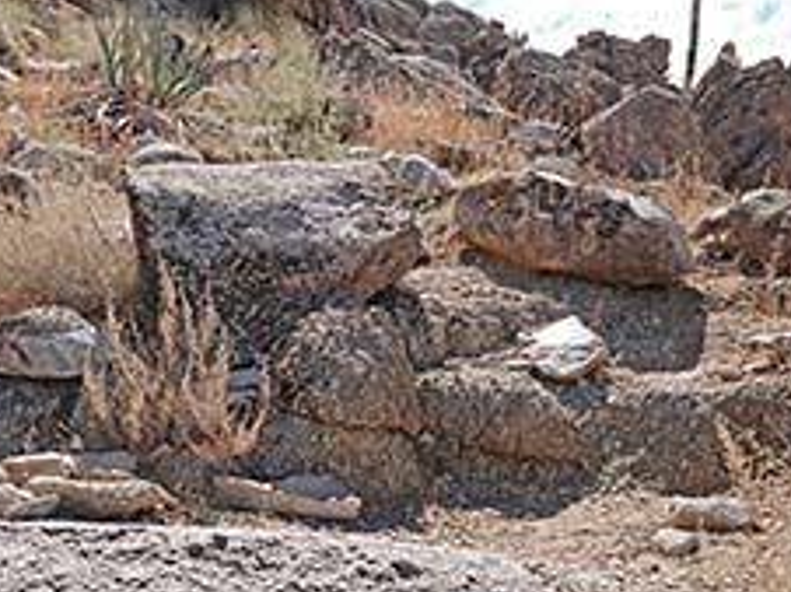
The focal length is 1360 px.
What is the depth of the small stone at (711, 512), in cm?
409.4
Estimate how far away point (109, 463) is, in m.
4.05
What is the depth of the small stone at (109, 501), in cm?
368.0
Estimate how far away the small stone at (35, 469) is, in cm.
383.5
